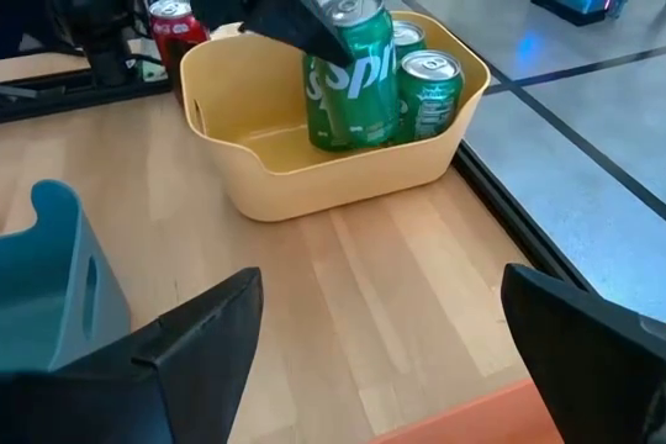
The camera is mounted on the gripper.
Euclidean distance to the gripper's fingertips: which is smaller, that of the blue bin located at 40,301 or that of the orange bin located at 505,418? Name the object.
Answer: The orange bin.
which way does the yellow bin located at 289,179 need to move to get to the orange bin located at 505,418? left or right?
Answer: Right.
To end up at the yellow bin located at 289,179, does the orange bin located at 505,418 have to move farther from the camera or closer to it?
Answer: Farther.
